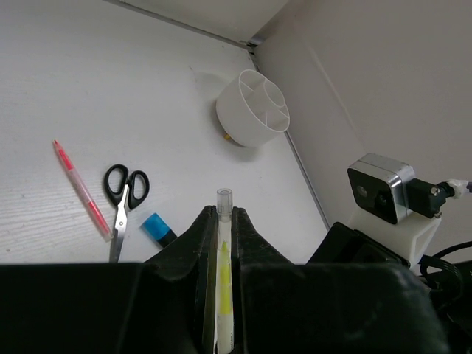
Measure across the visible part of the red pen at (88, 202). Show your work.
Actual span: about 14.6 cm
Edges: (53, 141), (110, 240)
Span in the image = sqrt((110 - 53)^2 + (240 - 141)^2) = 114 px
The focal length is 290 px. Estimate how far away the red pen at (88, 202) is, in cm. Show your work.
Depth = focal length * actual span / span in the image = 290 * 14.6 / 114 = 37.1 cm
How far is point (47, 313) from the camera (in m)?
0.031
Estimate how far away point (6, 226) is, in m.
0.301
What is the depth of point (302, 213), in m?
0.696
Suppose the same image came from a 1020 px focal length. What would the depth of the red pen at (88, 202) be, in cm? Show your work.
Depth = focal length * actual span / span in the image = 1020 * 14.6 / 114 = 130.6 cm
